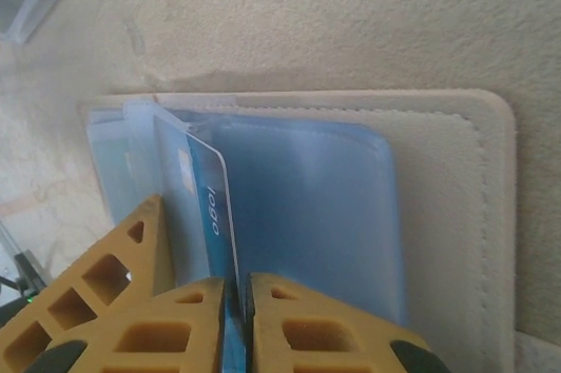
Which way, up or down in its own camera frame, should the end effector shift to point directly at the blue card at (211, 210)?
=> up
